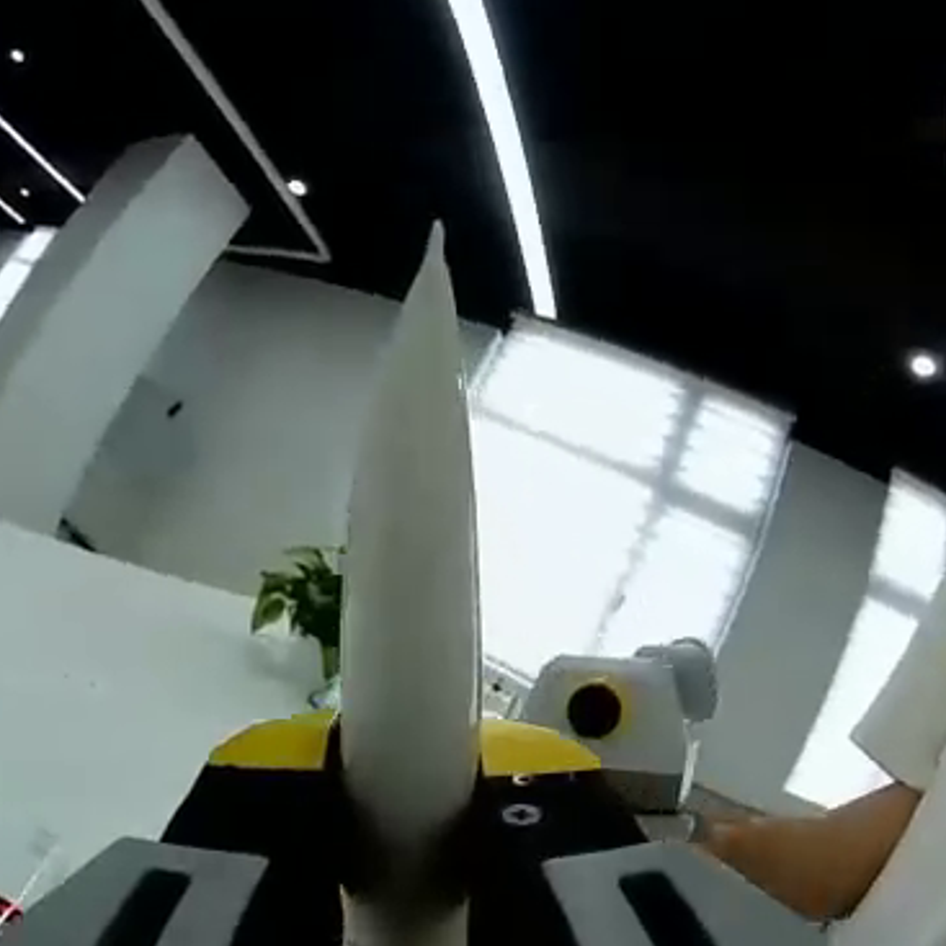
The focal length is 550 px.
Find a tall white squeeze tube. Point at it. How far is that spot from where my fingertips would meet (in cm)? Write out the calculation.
Where the fingertips would meet: at (388, 675), depth ≈ 12.4 cm
Tall white squeeze tube: at (411, 663), depth ≈ 8.2 cm
Ahead = object depth − fingertip depth = 8.2 − 12.4 = -4.2 cm
Right of the fingertips ≈ 0.4 cm
Down from the fingertips ≈ -1.9 cm
Distance = √(ahead² + right² + down²) = √((-4.2)² + 0.4² + (-1.9)²) = 4.6 cm
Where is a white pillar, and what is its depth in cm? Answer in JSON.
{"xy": [125, 264], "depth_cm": 245.4}
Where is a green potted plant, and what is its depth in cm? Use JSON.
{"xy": [302, 596], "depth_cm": 120.6}
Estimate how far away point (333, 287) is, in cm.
354.2
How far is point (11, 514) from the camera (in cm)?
236.6
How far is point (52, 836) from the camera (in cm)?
32.5
